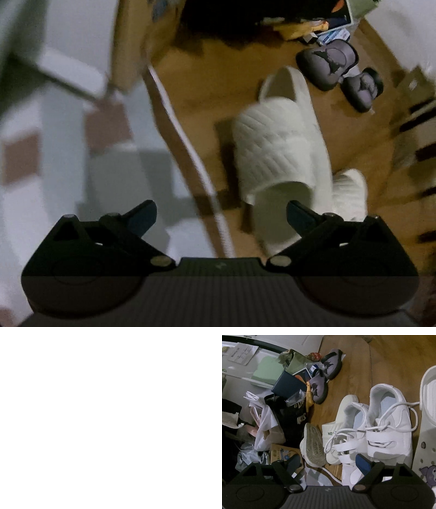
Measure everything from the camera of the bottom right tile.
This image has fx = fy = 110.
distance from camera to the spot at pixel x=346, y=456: 24.9 cm
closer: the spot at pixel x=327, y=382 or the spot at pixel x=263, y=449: the spot at pixel x=263, y=449
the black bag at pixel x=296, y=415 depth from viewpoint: 62.5 cm
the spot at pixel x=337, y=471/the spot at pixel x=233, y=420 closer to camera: the spot at pixel x=337, y=471
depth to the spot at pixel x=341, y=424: 33.0 cm
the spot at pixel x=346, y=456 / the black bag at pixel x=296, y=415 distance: 45.8 cm
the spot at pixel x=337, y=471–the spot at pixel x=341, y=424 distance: 17.0 cm
